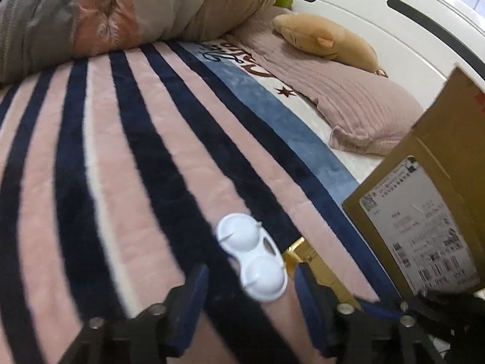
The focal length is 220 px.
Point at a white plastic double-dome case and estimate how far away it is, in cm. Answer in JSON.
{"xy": [252, 256], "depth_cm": 14.0}
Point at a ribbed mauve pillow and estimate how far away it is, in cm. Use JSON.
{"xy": [341, 101], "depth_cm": 28.1}
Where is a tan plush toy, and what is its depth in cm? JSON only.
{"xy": [327, 42], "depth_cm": 29.0}
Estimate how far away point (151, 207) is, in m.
0.138
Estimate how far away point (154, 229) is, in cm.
13.0
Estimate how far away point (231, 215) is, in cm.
15.3
